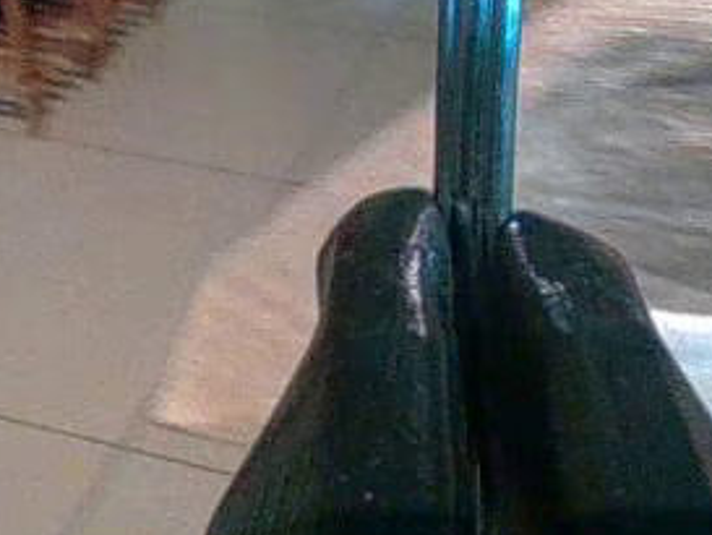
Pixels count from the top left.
point (577, 249) depth estimate: 9 cm
Euclidean point (582, 418)–point (632, 236): 23 cm
Euclidean distance point (577, 249) to point (640, 58): 18 cm
